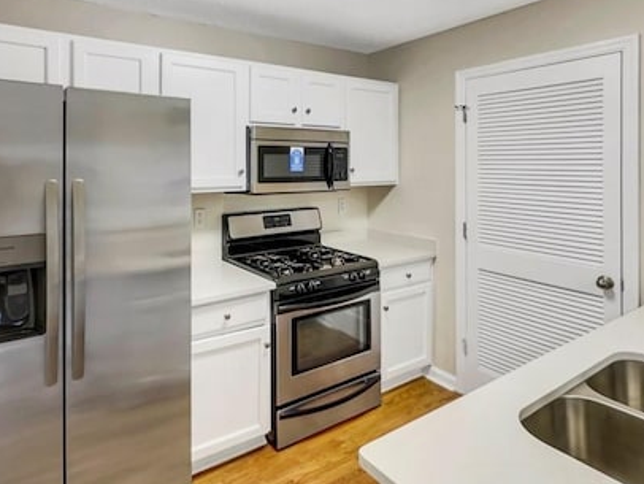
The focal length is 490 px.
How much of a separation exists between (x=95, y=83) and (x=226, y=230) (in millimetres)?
1135

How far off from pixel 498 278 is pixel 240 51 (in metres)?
2.10

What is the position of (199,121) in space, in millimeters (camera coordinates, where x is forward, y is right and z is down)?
(2599, -659, -634)

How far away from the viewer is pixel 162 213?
5.97 feet

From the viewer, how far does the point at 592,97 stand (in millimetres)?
2645

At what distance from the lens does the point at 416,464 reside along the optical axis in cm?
102

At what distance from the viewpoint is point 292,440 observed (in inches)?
104

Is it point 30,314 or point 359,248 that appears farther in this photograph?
point 359,248

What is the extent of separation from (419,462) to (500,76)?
2.53 metres

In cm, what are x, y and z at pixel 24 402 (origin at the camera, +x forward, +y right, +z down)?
(151, -98, 53)

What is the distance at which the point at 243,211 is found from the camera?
3157 millimetres

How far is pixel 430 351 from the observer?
351 centimetres

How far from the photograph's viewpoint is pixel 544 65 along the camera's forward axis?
2.79 meters

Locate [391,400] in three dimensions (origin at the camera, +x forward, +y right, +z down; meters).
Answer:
(3.22, 0.44, 1.04)

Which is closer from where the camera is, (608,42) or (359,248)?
(608,42)

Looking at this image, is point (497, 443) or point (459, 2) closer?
point (497, 443)

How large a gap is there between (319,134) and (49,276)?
1.96 metres

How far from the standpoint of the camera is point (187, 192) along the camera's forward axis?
1883 millimetres

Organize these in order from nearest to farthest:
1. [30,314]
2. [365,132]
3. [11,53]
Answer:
1. [30,314]
2. [11,53]
3. [365,132]

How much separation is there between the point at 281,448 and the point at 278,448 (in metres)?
0.02

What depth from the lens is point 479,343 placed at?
3206mm

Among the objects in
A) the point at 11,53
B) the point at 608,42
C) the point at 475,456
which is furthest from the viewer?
the point at 608,42

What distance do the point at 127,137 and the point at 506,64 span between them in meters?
2.19
